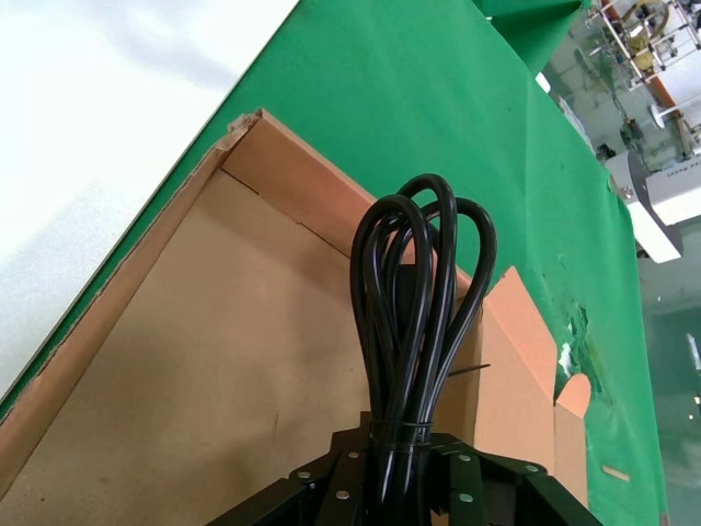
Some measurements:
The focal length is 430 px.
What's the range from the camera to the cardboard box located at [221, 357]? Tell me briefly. It's about 207 mm away.
